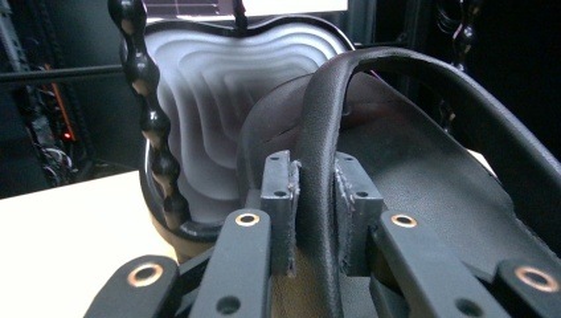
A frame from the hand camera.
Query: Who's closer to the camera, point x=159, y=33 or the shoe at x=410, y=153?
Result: the shoe at x=410, y=153
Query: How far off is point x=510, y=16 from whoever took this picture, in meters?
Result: about 1.137 metres
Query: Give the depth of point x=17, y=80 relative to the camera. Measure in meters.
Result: about 0.883 metres
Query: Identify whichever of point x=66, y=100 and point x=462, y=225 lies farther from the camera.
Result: point x=66, y=100
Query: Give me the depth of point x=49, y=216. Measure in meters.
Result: about 0.390 metres
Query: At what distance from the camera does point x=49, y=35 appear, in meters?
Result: about 1.538 metres
